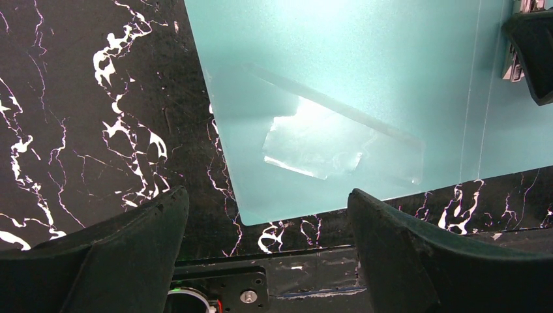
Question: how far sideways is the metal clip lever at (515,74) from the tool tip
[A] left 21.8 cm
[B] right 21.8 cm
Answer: [B] right 21.8 cm

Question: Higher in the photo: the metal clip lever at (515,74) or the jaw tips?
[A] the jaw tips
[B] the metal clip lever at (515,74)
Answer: [B] the metal clip lever at (515,74)

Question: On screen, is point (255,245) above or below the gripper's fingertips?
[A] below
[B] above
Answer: [A] below

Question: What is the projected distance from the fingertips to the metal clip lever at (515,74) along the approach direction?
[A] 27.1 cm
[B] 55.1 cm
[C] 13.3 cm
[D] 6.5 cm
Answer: [C] 13.3 cm

